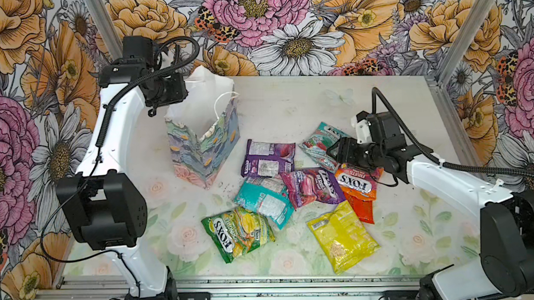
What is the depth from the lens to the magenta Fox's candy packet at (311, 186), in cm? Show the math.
Opposite edges: (283, 189), (339, 183)
Real span ~ 16.4 cm
Span in pixels = sqrt((339 - 283)**2 + (189 - 183)**2) = 56 px
Focal length ~ 330 px
Depth = focal length * real span / span in pixels = 330 * 16.4 / 56 = 96.6 cm
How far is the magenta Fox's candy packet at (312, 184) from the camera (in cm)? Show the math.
Opposite edges: (310, 167), (314, 202)
Real span ~ 10.0 cm
Span in pixels = sqrt((314 - 310)**2 + (202 - 167)**2) = 35 px
Depth = focal length * real span / span in pixels = 330 * 10.0 / 35 = 94.3 cm
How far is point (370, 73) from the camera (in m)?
1.277
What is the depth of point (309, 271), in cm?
81.2
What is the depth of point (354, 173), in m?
0.954
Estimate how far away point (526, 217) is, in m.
0.488
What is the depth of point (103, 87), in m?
0.576
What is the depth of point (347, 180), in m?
0.947
